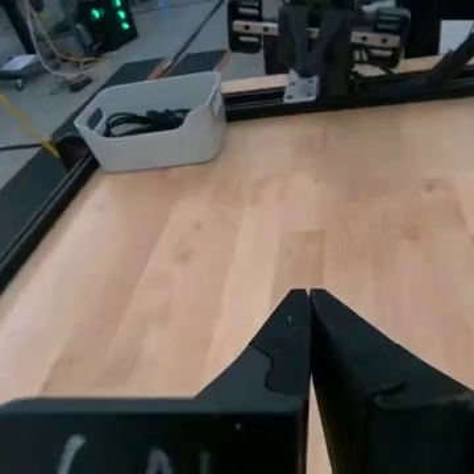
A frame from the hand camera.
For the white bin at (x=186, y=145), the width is 196 mm.
